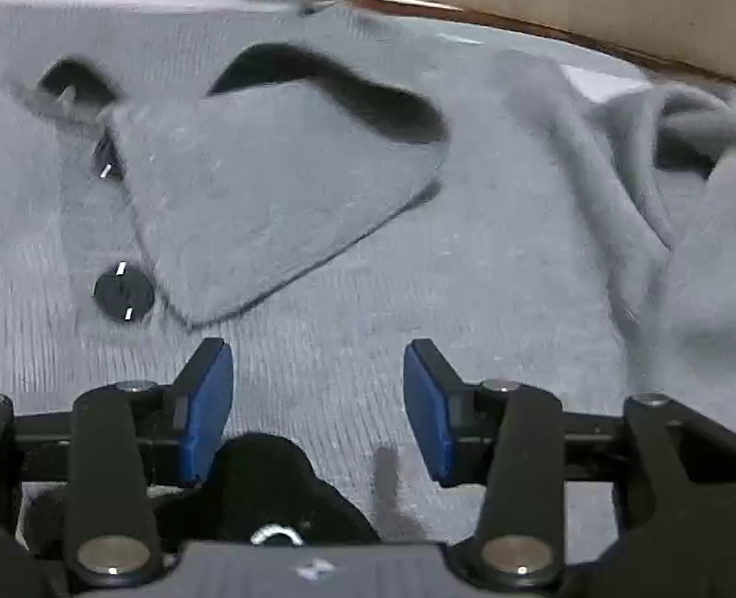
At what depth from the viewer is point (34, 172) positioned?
211mm

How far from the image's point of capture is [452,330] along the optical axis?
0.821 ft

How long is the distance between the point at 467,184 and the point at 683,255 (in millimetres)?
105

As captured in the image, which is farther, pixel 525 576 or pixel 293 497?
pixel 293 497

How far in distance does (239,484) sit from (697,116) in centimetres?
28.5

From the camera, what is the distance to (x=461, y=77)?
364 mm

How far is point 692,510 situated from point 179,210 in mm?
190

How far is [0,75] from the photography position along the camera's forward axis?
0.22 meters

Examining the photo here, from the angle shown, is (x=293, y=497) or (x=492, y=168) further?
(x=492, y=168)

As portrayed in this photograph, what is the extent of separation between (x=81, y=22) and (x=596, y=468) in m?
0.28

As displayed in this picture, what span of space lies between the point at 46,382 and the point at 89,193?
0.07m

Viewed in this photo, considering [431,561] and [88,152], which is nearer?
[431,561]

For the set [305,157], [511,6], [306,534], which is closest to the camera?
[306,534]

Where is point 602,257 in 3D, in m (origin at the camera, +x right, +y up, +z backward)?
(0.107, 0.016, -0.299)

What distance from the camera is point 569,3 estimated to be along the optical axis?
474mm

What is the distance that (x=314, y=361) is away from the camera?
222 mm

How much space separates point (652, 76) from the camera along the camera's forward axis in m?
0.50

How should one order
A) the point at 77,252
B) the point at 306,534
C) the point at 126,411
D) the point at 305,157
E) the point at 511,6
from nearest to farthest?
1. the point at 126,411
2. the point at 306,534
3. the point at 77,252
4. the point at 305,157
5. the point at 511,6

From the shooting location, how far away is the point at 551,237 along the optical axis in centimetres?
30.4

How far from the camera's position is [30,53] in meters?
0.25

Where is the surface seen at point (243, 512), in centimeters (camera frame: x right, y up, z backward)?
(-3.1, -5.7, -17.3)

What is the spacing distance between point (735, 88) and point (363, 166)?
476mm

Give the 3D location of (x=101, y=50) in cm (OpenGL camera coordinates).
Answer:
(-11.4, 10.5, -26.5)
